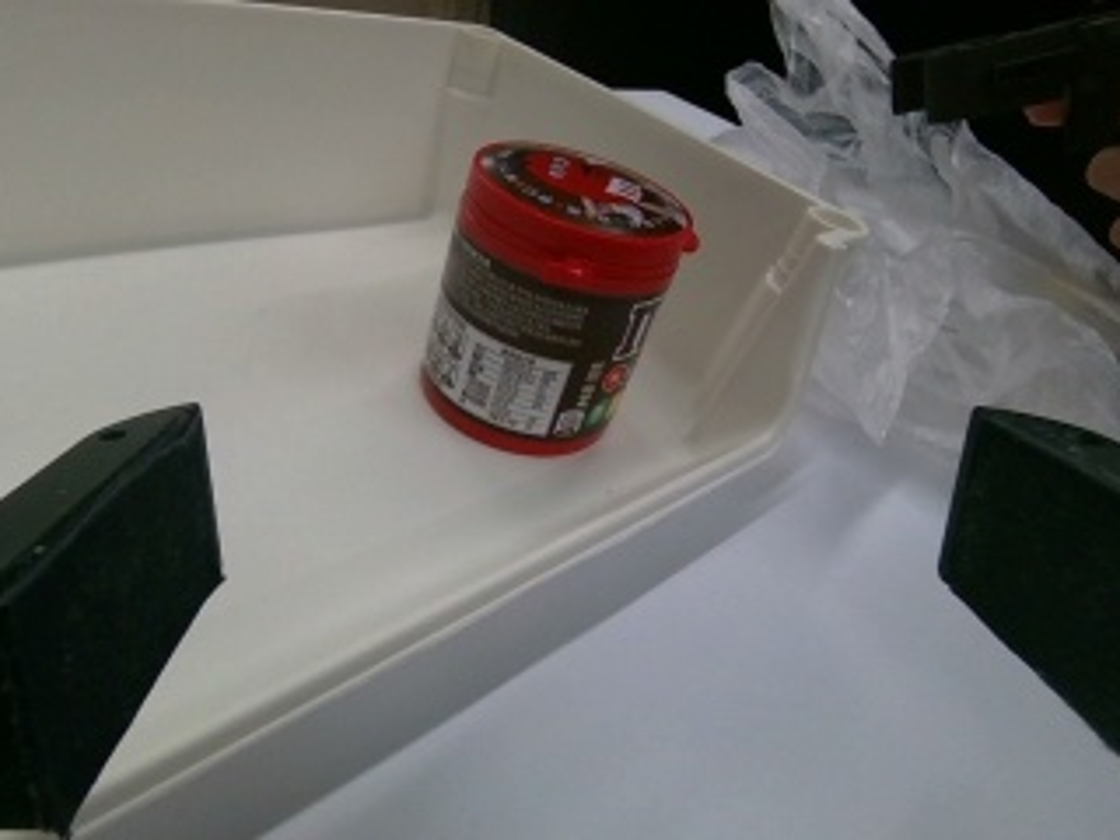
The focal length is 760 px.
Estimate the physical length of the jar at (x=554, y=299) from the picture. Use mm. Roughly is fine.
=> approximately 89 mm
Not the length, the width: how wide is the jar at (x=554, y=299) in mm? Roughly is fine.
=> approximately 61 mm
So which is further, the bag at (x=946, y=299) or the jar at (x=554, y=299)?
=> the bag
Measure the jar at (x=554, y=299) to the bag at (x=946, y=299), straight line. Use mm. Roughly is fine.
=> approximately 133 mm
